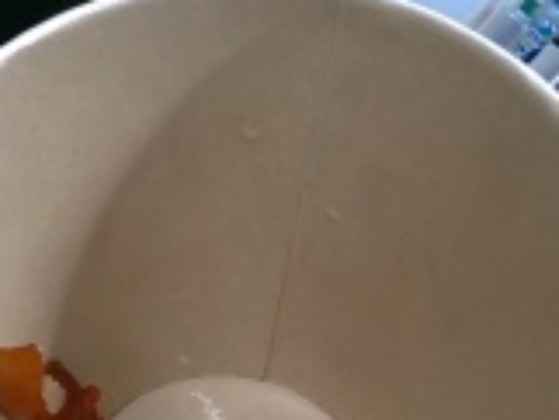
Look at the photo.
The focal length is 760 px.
Q1. Estimate the distance between the camera and the cup located at (401, 210). Use meters.
A1. ~0.114 meters

Q2. Compared to the spot at (404, 123), how much farther from the lens is the spot at (262, 234), in meters?
A2. ~0.030 meters

Q3. If I'm looking through this camera, how far away is the spot at (12, 206), in meters?
A3. ~0.089 meters

Q4. The spot at (366, 275) or the spot at (258, 15), which one's closer?
A4. the spot at (258, 15)

Q5. What's the distance from my viewpoint to the spot at (46, 328), in meters?
A5. ~0.114 meters

Q6. what depth is the spot at (210, 230) at
Use meters.
A6. ~0.132 meters

Q7. Judging from the image, how far is the spot at (46, 328) from the cup located at (401, 210), in meters?
A7. ~0.056 meters

